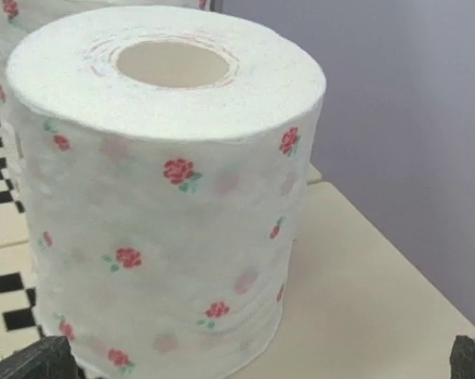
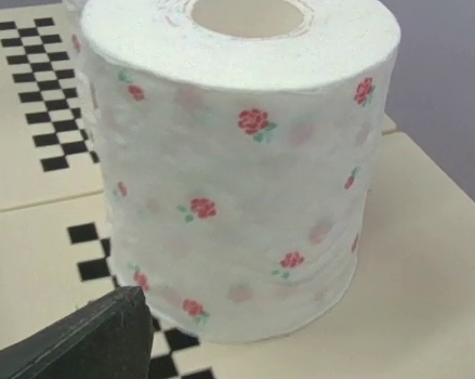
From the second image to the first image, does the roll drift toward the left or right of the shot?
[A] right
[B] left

B

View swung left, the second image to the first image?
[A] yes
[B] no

B

